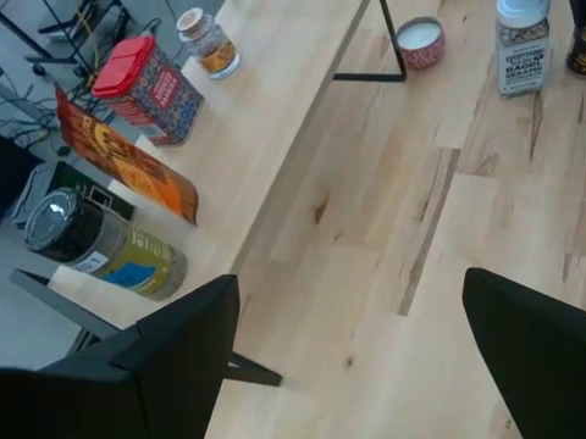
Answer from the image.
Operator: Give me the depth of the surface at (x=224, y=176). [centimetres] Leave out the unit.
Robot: 35.4
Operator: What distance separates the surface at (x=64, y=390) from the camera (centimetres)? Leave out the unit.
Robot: 4.8
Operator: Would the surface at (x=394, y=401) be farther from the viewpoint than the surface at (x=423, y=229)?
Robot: No
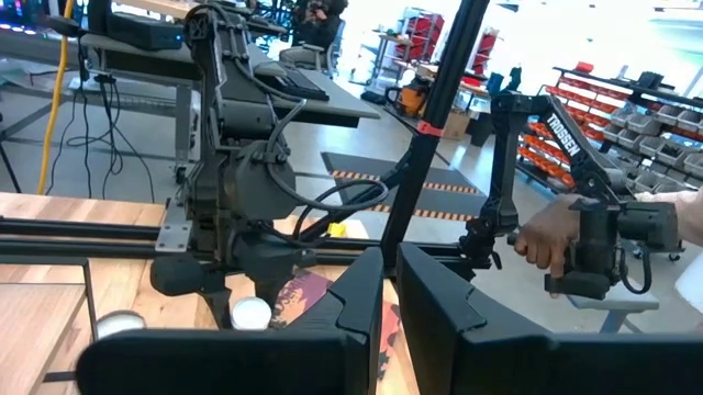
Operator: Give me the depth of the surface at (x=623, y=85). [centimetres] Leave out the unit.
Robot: 361.9
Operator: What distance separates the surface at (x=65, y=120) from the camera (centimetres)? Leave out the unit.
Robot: 232.8
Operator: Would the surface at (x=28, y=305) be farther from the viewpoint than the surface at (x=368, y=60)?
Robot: No
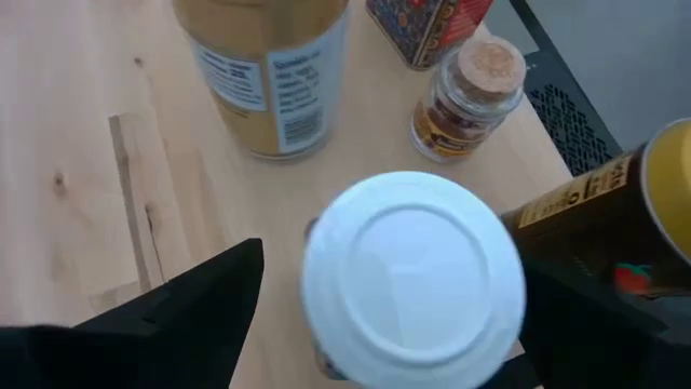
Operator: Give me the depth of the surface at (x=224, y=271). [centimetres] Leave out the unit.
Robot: 8.1
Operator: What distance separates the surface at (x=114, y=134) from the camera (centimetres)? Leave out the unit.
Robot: 33.8
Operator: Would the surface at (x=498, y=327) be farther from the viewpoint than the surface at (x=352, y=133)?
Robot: No
